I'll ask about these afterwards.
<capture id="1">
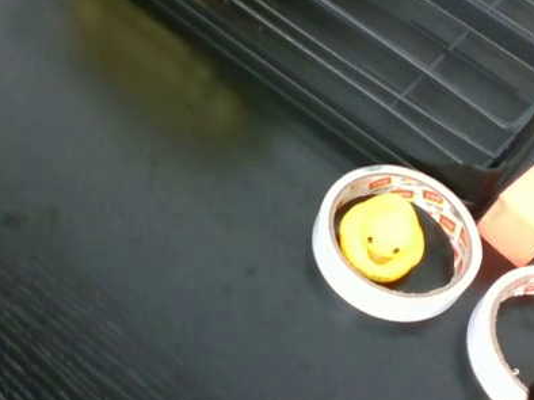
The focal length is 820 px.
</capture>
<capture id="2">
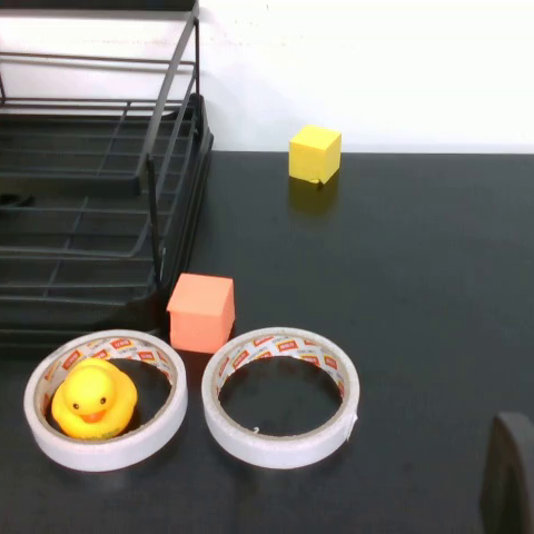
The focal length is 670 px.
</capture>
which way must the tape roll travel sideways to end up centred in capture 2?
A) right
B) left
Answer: A)
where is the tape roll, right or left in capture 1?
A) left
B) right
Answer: B)
